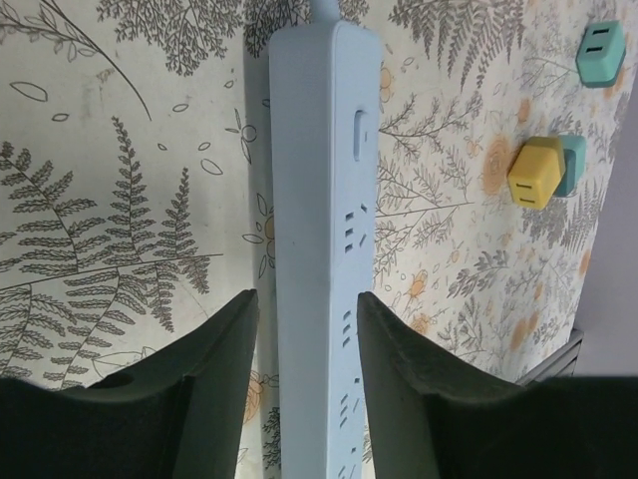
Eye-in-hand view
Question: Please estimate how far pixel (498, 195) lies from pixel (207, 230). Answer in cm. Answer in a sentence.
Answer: The vector from pixel (498, 195) to pixel (207, 230) has a length of 26 centimetres.

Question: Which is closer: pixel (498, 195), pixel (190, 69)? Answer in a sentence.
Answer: Weighing pixel (498, 195) against pixel (190, 69) for camera distance, the nearer is pixel (190, 69).

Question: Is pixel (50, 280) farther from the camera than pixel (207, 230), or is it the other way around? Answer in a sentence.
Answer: Between pixel (207, 230) and pixel (50, 280), the one that lies farther from the camera is pixel (207, 230).

